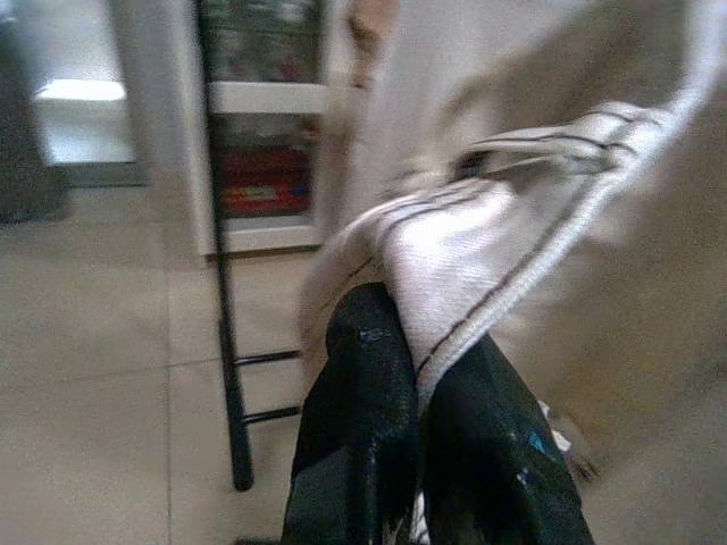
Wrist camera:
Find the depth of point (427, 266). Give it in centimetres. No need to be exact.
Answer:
Approx. 7 centimetres
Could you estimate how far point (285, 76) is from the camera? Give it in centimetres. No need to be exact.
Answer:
Approx. 97 centimetres
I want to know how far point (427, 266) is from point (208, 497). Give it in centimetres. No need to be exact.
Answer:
Approx. 85 centimetres
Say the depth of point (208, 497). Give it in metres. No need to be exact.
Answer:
Approx. 0.77 metres
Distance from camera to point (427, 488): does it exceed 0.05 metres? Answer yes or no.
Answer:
Yes
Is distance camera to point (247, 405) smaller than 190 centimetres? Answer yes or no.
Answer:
Yes
